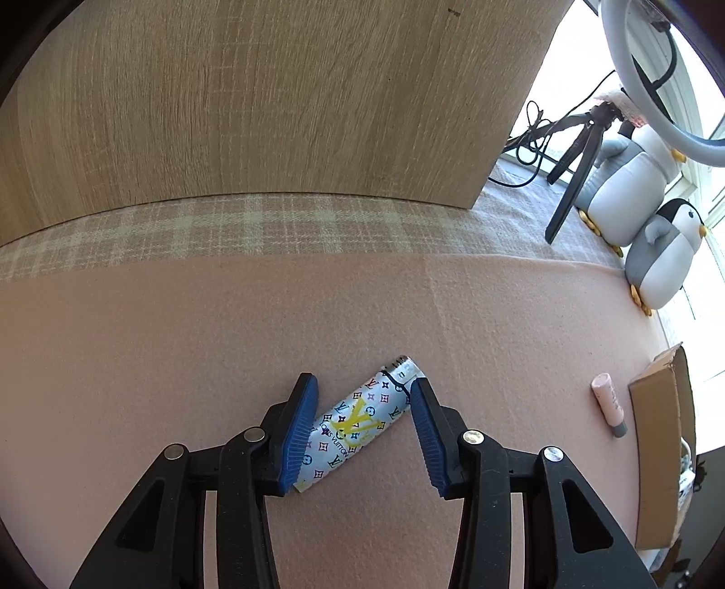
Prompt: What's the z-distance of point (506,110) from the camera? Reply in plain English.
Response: The estimated depth of point (506,110) from the camera is 138 mm.

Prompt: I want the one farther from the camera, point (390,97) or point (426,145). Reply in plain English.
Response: For point (390,97) versus point (426,145), the deeper object is point (426,145).

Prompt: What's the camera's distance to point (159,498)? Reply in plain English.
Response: Relative to the camera, point (159,498) sits at a depth of 48 mm.

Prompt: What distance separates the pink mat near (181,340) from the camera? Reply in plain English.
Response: Judging by eye, the pink mat near (181,340) is 112 mm from the camera.

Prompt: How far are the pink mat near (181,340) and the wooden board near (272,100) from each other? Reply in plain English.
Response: The pink mat near (181,340) and the wooden board near (272,100) are 131 mm apart.

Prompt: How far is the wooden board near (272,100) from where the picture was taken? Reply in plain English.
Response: The camera sees the wooden board near (272,100) at a depth of 111 mm.

